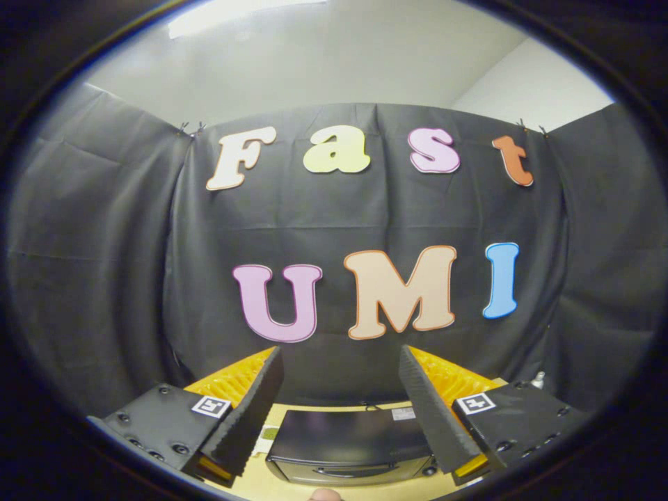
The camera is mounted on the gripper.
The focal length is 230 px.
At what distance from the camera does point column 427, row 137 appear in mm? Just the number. 715
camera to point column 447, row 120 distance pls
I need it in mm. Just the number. 728
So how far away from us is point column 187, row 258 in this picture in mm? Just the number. 712
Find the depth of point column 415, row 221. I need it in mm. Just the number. 679
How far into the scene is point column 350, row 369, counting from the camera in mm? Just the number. 642
